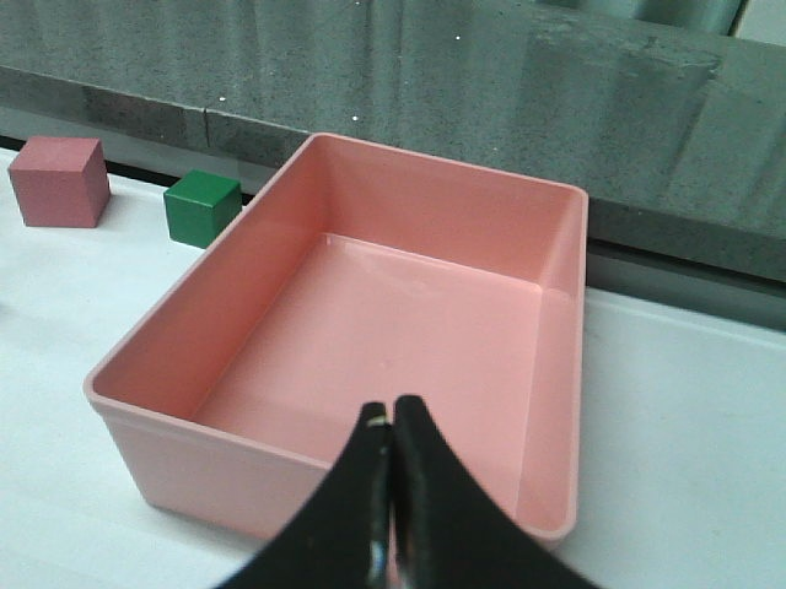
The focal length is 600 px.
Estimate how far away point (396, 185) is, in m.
0.53
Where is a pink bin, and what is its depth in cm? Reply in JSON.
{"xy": [386, 273], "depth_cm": 54.6}
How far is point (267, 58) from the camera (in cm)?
67.4
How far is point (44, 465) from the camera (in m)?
0.37
